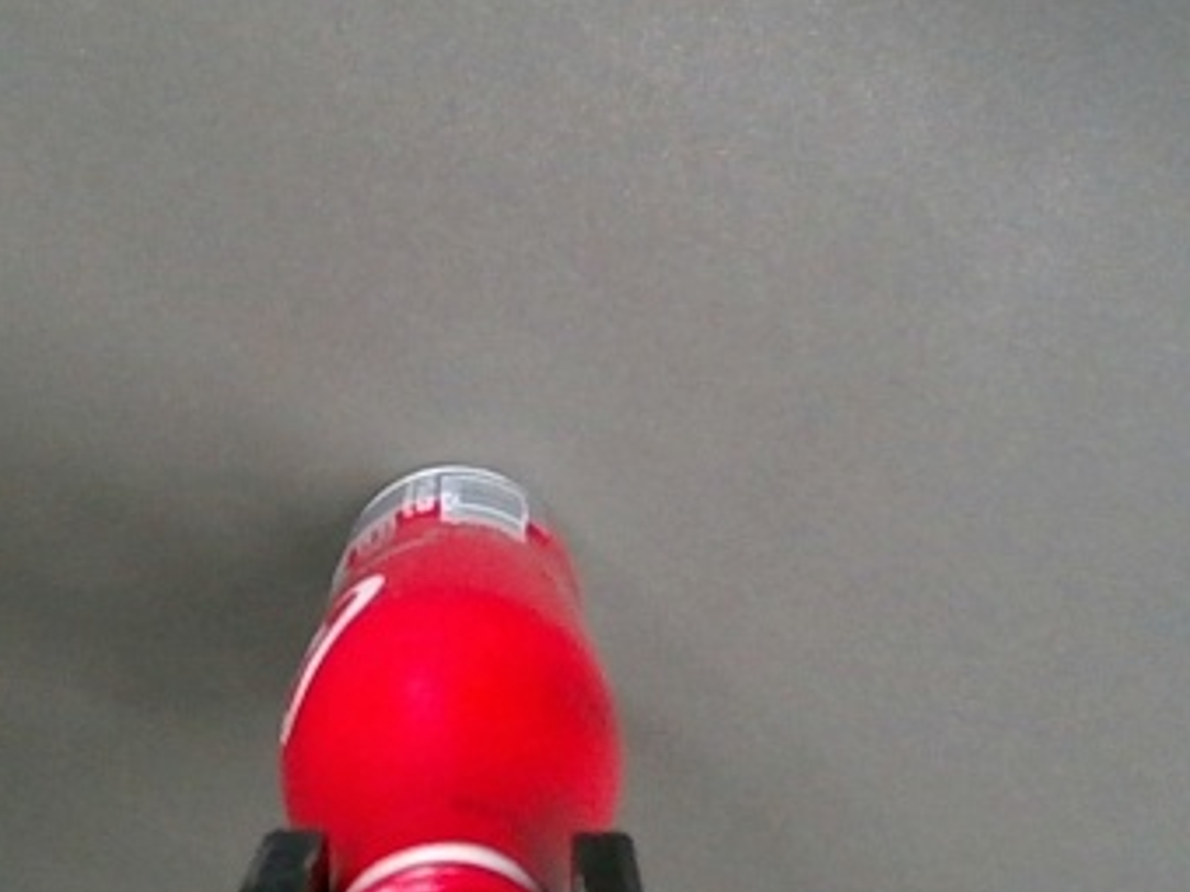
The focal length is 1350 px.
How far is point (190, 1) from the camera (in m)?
0.275
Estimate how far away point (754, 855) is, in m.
0.318
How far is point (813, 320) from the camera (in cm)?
29.8
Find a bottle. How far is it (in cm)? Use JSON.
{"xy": [449, 729], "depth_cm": 16.2}
